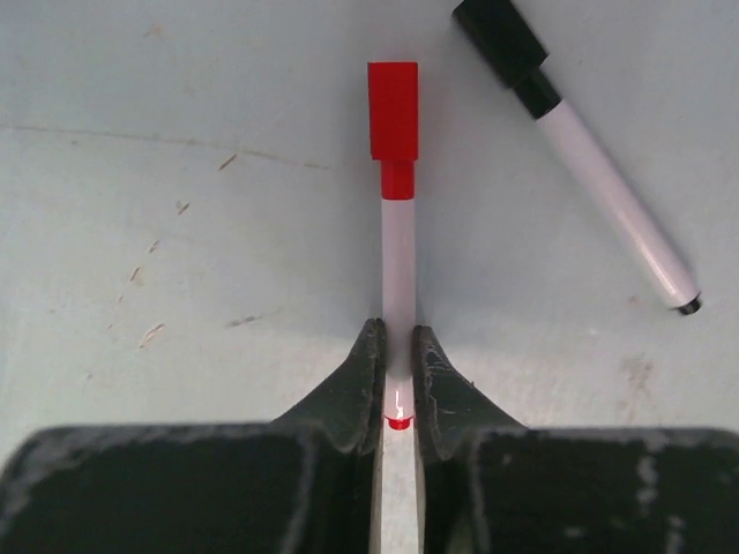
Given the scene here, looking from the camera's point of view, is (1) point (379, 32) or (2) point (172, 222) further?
(2) point (172, 222)

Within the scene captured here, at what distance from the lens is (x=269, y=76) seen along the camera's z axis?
0.441 ft

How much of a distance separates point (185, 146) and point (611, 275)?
0.127 m

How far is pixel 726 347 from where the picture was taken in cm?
14.2

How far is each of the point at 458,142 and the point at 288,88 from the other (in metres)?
0.048

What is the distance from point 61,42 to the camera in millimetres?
138

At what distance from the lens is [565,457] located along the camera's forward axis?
0.031 metres

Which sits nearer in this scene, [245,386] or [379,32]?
[379,32]

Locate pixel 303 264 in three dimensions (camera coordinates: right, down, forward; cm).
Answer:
(-1.9, -0.4, 14.9)

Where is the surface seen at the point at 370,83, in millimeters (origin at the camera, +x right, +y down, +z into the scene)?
(0, -46, 118)

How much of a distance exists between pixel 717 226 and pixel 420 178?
8.5 centimetres

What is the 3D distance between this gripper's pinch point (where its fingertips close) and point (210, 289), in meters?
0.060

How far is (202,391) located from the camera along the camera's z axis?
0.542ft

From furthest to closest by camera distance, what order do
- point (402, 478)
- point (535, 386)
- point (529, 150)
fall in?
point (535, 386), point (529, 150), point (402, 478)

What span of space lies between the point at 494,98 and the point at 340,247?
0.195 ft

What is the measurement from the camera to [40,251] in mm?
156

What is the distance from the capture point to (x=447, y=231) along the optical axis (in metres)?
0.141

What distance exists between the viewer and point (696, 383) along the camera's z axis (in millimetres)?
146

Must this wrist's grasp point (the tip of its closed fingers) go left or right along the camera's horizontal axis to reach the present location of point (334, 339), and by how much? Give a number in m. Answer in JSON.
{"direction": "left", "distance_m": 0.021}

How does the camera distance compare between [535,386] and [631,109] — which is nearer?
[631,109]

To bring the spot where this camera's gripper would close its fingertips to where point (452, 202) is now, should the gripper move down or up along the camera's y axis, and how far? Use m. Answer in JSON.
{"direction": "up", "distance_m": 0.039}

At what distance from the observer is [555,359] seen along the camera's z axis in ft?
0.489

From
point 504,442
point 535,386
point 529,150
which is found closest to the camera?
point 504,442

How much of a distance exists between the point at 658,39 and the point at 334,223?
0.098 m

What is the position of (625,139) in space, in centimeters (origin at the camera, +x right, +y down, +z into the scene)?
(6.9, -3.7, 12.8)

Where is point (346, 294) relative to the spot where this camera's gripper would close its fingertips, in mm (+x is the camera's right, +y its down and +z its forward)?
(-17, -13, 1)

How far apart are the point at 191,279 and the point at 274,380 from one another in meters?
0.040
